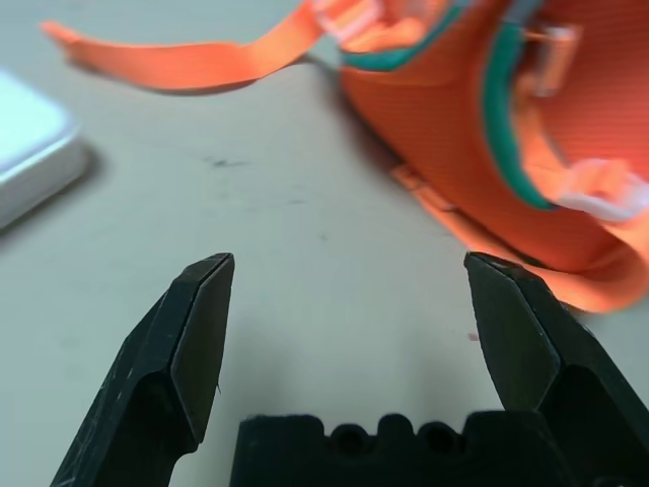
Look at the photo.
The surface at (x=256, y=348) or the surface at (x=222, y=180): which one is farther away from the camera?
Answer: The surface at (x=222, y=180).
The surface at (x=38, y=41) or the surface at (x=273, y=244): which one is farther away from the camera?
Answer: The surface at (x=38, y=41).
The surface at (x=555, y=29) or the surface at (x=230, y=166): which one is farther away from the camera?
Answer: The surface at (x=230, y=166).
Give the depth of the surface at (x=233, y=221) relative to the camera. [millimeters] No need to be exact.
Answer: Approx. 202 millimetres.
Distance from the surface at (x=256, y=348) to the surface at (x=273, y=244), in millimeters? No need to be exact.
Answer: Approx. 55 millimetres.
